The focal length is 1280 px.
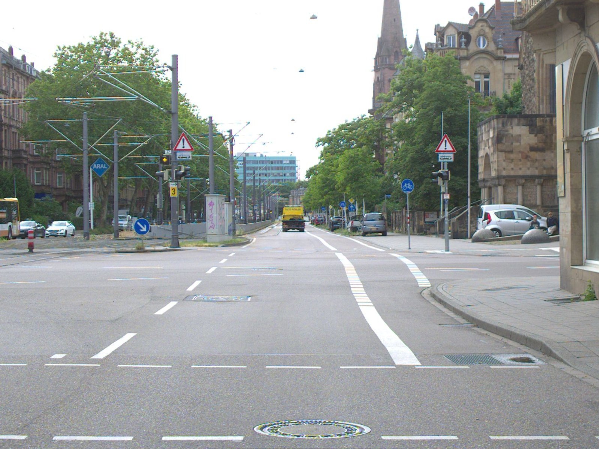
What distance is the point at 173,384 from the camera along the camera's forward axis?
11.1 m

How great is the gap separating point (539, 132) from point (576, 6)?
53.0 meters

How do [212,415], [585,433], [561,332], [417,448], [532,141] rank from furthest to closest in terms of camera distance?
[532,141] > [561,332] > [212,415] > [585,433] > [417,448]

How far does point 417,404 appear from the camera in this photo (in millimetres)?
9889

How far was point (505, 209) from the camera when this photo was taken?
64336mm

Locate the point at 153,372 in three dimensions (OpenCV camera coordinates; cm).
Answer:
(-135, 136, 1187)

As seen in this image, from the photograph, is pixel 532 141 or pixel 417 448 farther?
pixel 532 141

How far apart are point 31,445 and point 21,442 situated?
0.18 meters

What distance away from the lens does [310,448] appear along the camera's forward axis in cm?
795

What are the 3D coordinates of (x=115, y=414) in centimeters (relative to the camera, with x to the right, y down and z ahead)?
(-134, 137, 930)

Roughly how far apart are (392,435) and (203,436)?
4.17 feet

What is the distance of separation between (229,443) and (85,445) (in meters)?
0.91

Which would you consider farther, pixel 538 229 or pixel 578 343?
pixel 538 229

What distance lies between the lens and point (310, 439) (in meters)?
8.35

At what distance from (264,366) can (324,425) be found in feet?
11.4

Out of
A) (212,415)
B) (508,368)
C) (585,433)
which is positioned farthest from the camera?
(508,368)

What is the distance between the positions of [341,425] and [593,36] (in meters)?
12.6

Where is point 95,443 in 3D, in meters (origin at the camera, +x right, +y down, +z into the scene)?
(-1.29, 1.38, 8.14)

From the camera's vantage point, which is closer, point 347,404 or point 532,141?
point 347,404

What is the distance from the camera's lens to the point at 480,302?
21.1m

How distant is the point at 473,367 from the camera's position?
1245cm

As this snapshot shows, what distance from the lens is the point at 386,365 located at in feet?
41.5

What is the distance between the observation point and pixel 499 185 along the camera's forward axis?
77206 mm
